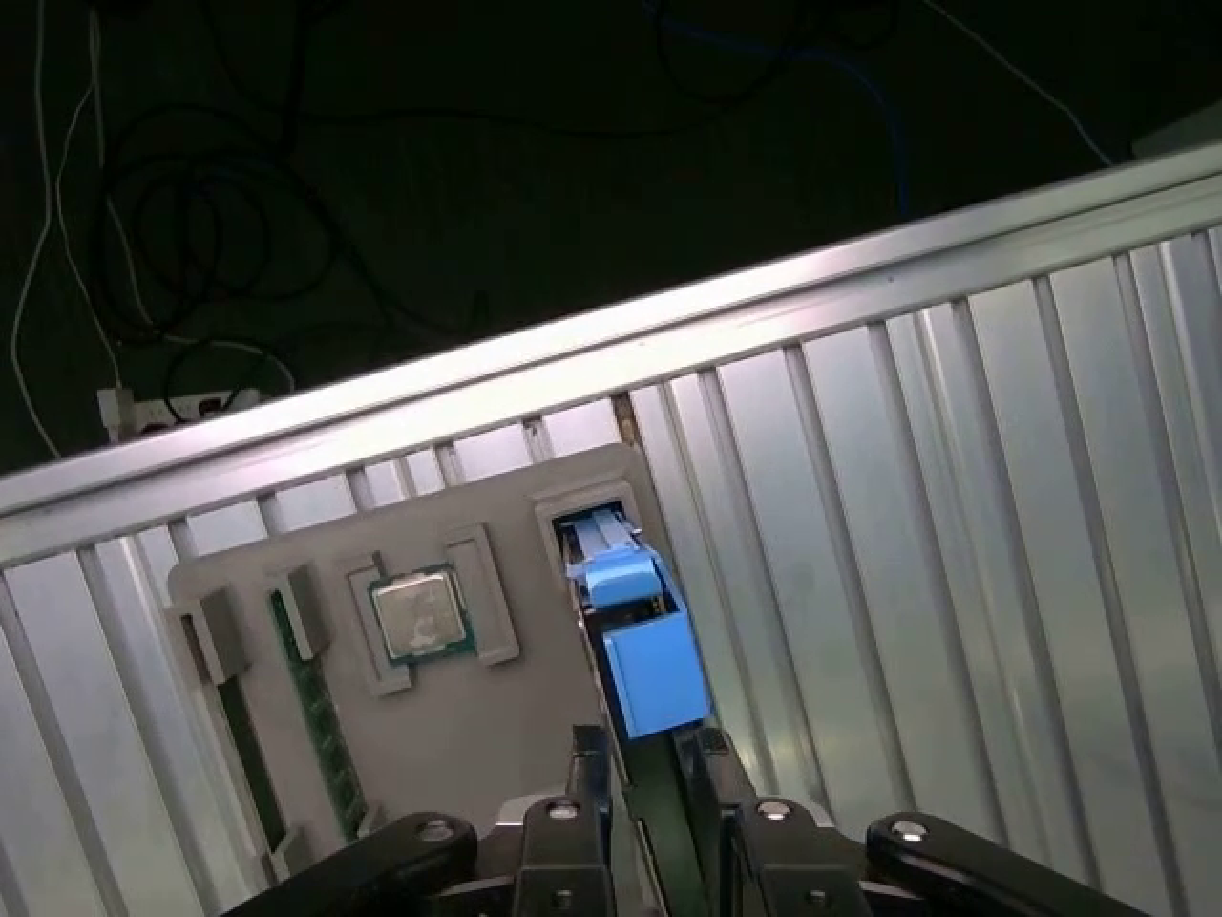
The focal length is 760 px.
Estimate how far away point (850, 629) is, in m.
0.347
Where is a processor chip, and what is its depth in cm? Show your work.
Location: (417, 606)
Opposite edges: (378, 625), (461, 604)
Size in pixels = sqrt((461 - 378)^2 + (625 - 604)^2) = 86 px
Real size: about 3.6 cm
Distance from the camera = focal length * real size / size in pixels = 760 * 3.6 / 86 = 31.8 cm
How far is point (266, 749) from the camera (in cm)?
32.5
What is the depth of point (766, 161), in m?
1.147
